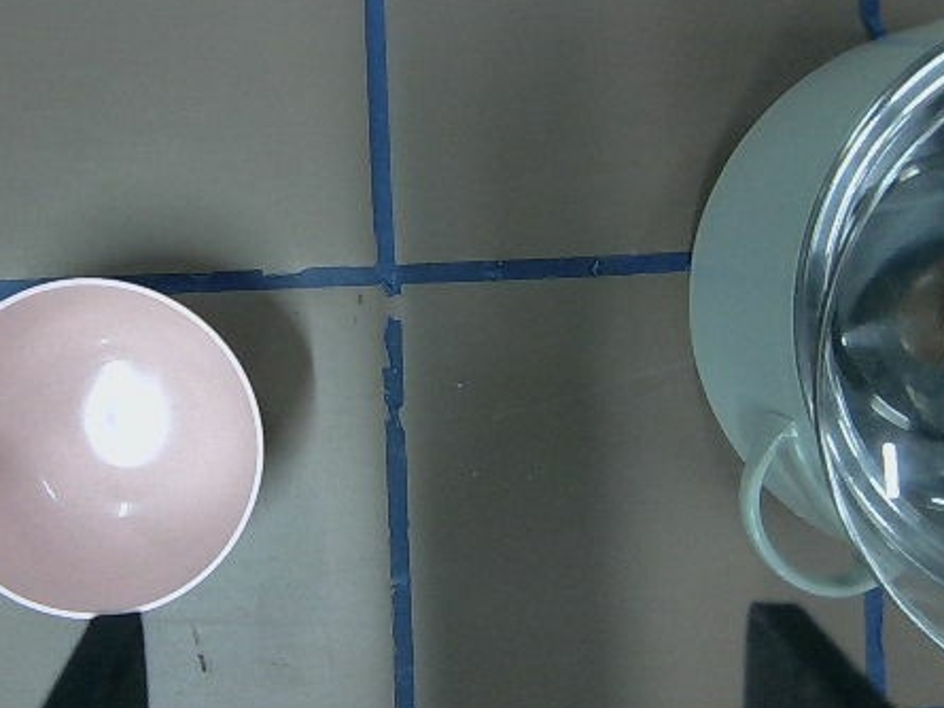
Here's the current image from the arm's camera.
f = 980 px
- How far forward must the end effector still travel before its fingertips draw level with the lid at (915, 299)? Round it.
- Approximately 28 cm
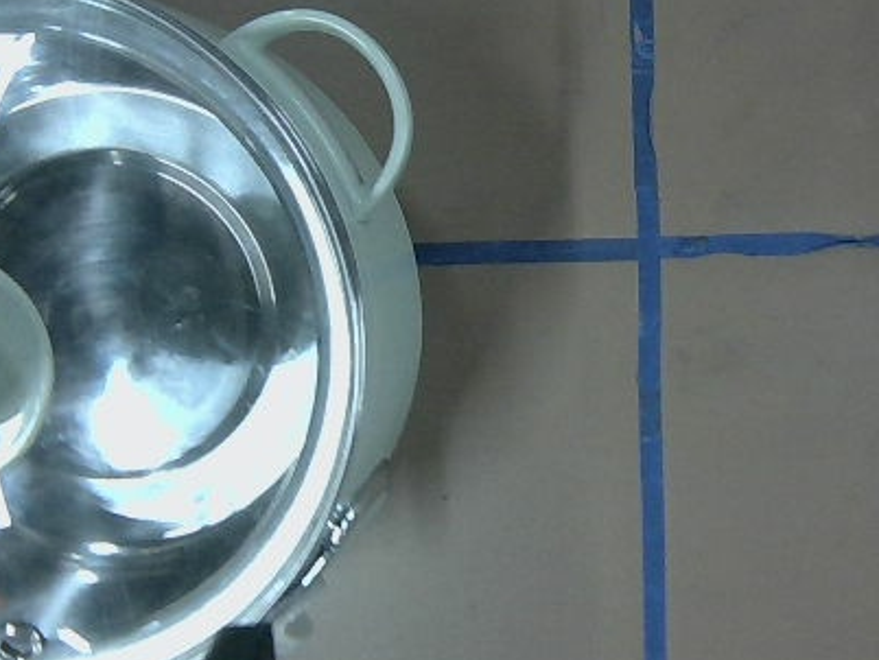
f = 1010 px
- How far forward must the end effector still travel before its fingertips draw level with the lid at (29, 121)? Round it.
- Approximately 24 cm
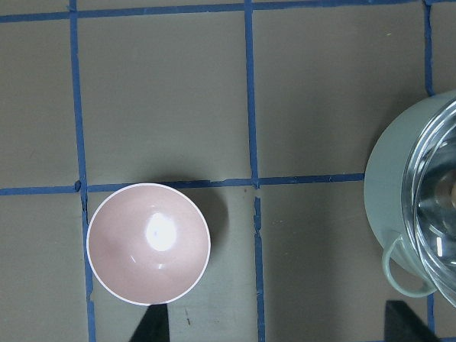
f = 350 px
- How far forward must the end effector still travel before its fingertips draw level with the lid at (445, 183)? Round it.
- Approximately 27 cm
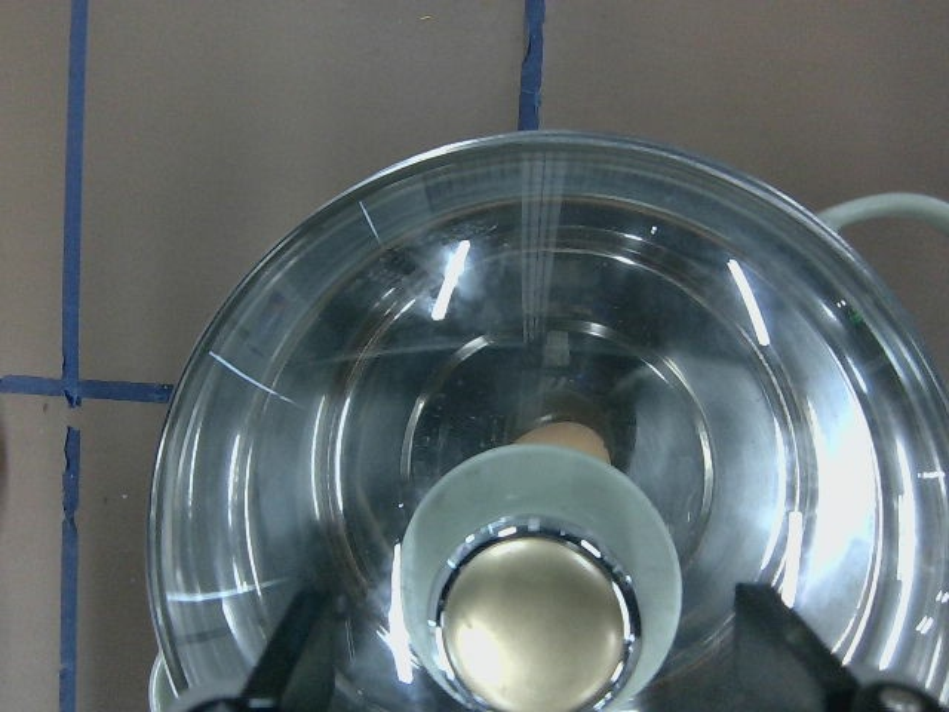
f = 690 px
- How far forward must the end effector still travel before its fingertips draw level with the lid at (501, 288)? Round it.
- Approximately 12 cm
